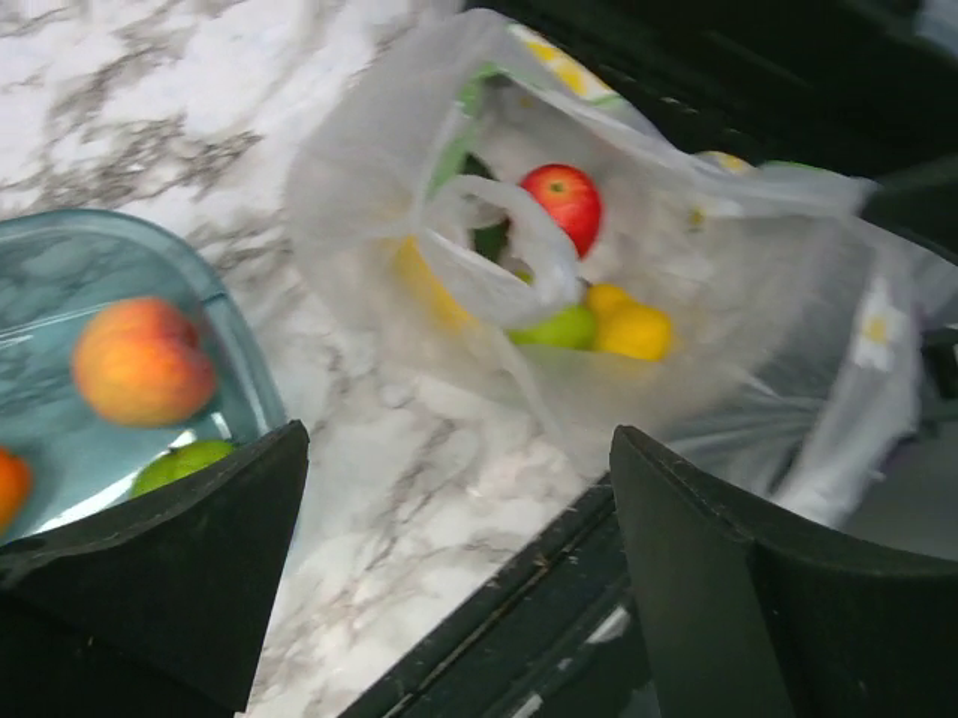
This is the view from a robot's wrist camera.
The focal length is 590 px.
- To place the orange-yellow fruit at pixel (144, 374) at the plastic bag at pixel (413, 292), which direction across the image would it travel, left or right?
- Right
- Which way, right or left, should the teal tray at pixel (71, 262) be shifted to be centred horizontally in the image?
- Right
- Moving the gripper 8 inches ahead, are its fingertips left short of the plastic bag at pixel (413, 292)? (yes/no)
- Yes
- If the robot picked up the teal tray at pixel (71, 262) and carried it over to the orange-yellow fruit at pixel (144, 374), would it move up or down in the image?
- Down
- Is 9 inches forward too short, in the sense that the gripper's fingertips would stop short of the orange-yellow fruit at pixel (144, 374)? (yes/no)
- No
